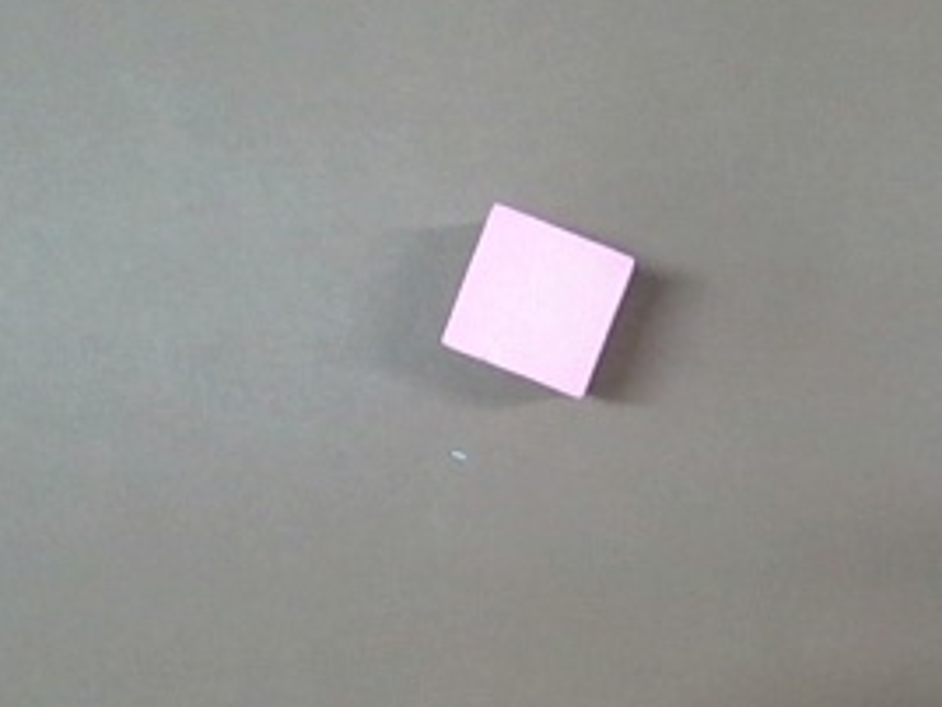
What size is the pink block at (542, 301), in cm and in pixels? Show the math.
Actual size ≈ 5.9 cm
Endpoints: (466, 272), (606, 327)
Apparent size = sqrt((606 - 466)^2 + (327 - 272)^2) = 150 px
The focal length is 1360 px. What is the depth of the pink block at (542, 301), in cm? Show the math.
Distance = focal length * actual size / apparent size = 1360 * 5.9 / 150 = 53.5 cm
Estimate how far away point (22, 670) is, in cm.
61.0
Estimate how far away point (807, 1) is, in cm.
59.2
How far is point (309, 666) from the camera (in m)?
0.614
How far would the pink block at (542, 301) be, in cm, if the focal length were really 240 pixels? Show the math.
Distance = focal length * actual size / apparent size = 240 * 5.9 / 150 = 9.4 cm
